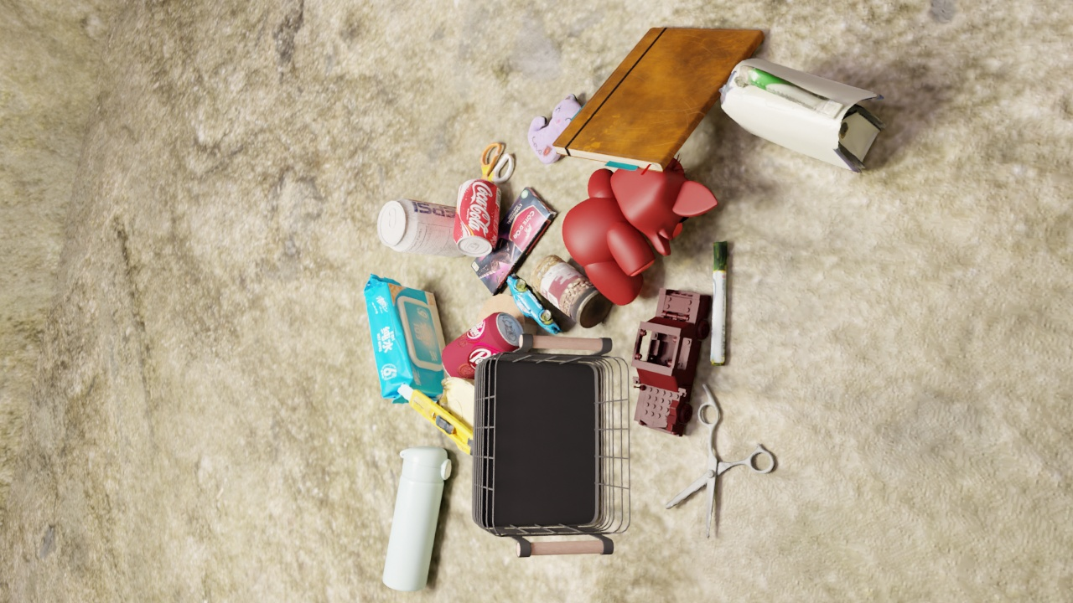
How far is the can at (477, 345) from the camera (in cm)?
105.9
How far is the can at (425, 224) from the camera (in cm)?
115.1
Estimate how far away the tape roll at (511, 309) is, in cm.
110.0
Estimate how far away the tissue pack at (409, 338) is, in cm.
116.6
